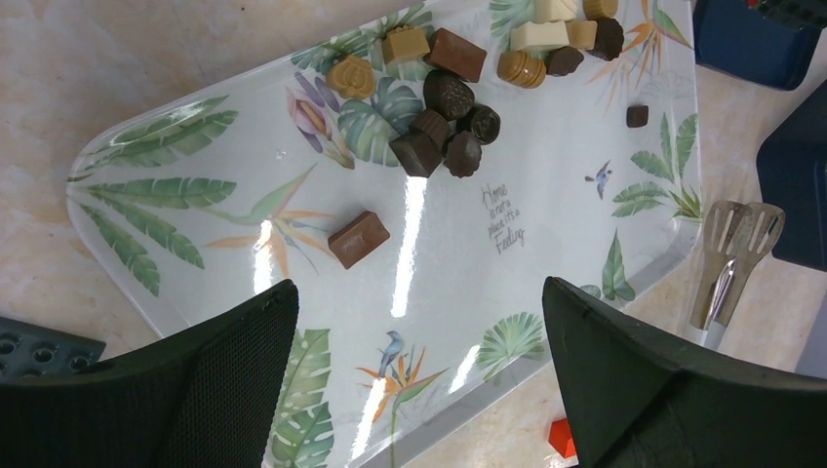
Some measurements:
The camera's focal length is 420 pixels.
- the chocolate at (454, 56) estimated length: 37 mm.
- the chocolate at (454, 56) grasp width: 21 mm.
